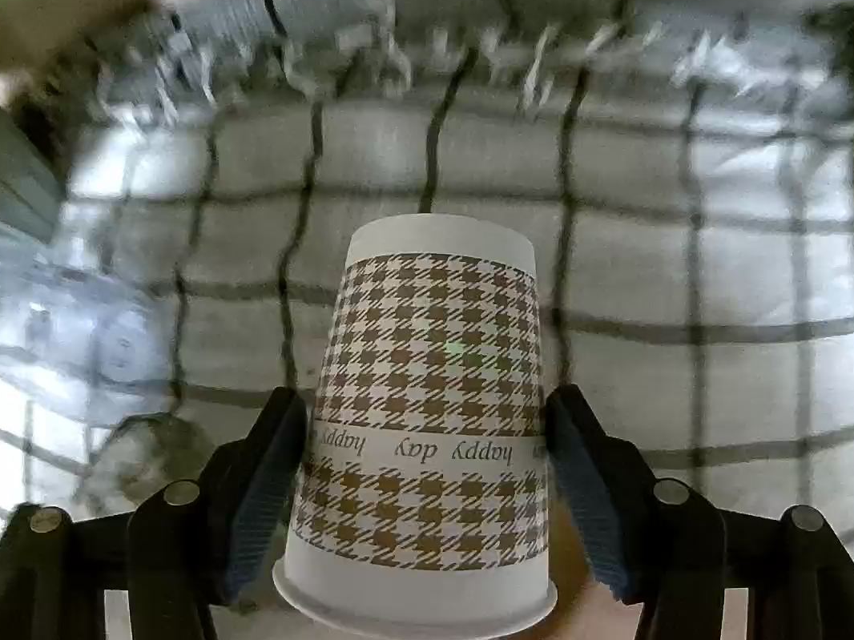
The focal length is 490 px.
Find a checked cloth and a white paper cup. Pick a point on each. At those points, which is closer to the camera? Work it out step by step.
Checked cloth: at (698, 280), depth: about 19.1 cm
White paper cup: at (430, 416), depth: about 9.6 cm
Depths: 9.6 < 19.1
Closer to the camera: white paper cup
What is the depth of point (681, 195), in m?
0.20
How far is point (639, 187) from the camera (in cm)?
20.8
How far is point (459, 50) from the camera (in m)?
0.23
